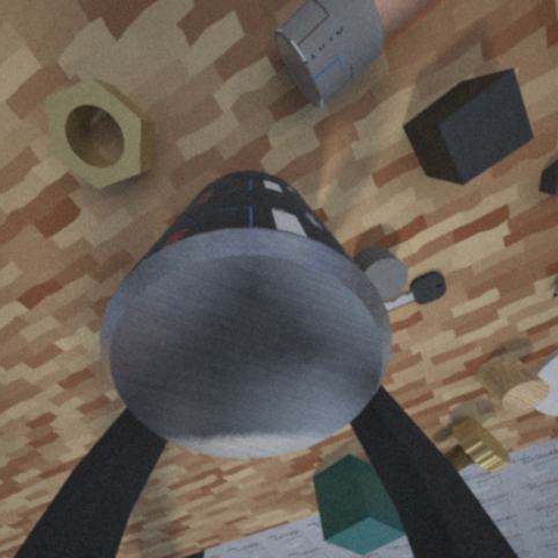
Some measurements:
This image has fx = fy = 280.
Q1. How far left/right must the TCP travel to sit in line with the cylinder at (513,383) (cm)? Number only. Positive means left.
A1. -17.8

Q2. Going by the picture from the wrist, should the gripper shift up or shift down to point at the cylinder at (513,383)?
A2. down

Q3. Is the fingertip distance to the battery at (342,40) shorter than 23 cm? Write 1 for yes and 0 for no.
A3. 1

